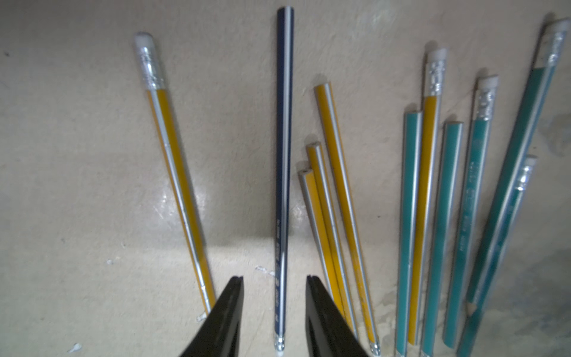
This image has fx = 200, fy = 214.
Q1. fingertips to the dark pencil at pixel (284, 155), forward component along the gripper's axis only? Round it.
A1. approximately 1 inch

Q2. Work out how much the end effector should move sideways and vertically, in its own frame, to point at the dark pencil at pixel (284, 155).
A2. 0.3 centimeters right, then 5.3 centimeters up

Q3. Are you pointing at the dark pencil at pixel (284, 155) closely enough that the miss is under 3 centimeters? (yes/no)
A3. no

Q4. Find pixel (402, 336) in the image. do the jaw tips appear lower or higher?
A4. higher

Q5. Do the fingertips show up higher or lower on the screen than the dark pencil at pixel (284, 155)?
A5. lower

